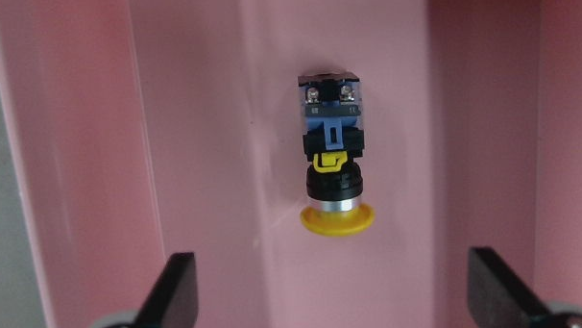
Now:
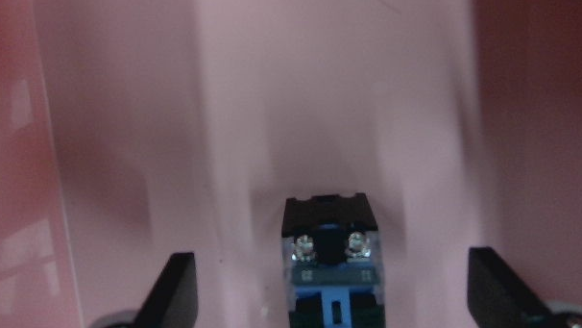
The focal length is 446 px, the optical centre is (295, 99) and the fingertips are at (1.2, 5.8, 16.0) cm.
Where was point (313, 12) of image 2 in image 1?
out of view
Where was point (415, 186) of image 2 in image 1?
[384, 66]
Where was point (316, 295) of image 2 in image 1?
[320, 124]
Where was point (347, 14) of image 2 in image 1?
out of view
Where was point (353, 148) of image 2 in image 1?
[343, 40]
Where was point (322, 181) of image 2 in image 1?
[322, 63]
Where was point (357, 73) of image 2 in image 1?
out of view
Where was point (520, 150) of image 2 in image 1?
[456, 43]
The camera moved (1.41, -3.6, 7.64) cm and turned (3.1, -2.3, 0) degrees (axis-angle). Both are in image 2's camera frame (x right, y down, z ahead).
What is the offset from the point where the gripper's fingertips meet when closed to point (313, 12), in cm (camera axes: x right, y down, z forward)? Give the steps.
Match in image 1: out of view, so can't triangulate
Estimated depth ≈ 15.9 cm
Right of the camera = (x - centre x) * depth / focal length = (313 - 295) * 15.9 / 446 = 0.6 cm
Down from the camera = (y - centre y) * depth / focal length = (12 - 99) * 15.9 / 446 = -3.1 cm
From the fingertips = (right, down, depth) - fingertips = (0.6, -3.1, 15.9) - (1.2, 5.8, 16.0) = (-0.6, -8.9, -0.1) cm
Between the fingers? no
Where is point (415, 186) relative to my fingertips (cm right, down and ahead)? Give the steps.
Match in image 1: (384, 66)
Lens distortion: small
Without the rotation = (384, 66) rotated by (-3.1, 2.3, 0) degrees = (403, 90)
Shift in y = 90 - 186 = -96 px
Pixels from centre = 90 - 99 = -9 px
Depth = (focal length * move down - pixels from centre * move ahead) / shift = (446 * (-3.6) - (-9) * 7.64) / (-96) = (-1605.6 - (-68.76)) / (-96) = -1536.84 / (-96) = 16.0 cm
Right of the camera = (x - centre x) * depth / focal length = (415 - 295) * 16.0 / 446 = 4.3 cm
Down from the camera = (y - centre y) * depth / focal length = (186 - 99) * 16.0 / 446 = 3.1 cm
From the fingertips = (right, down, depth) - fingertips = (4.3, 3.1, 16.0) - (1.2, 5.8, 16.0) = (3.1, -2.7, 0.0) cm
Between the fingers? no
